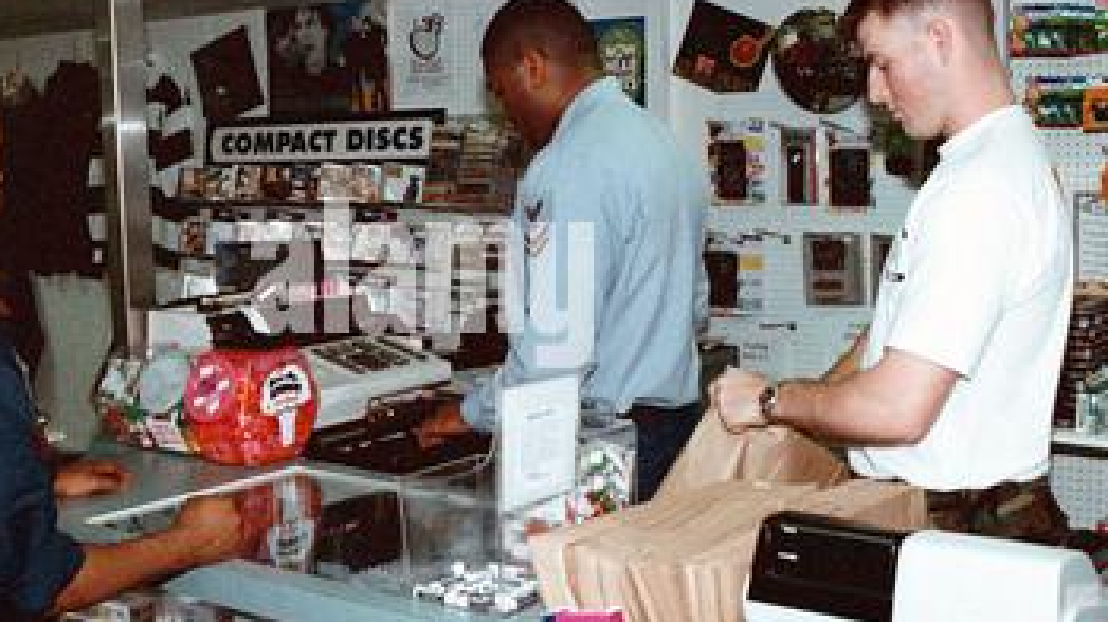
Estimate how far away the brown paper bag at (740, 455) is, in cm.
246.9
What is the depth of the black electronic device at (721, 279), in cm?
573.4
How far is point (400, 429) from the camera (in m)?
2.957
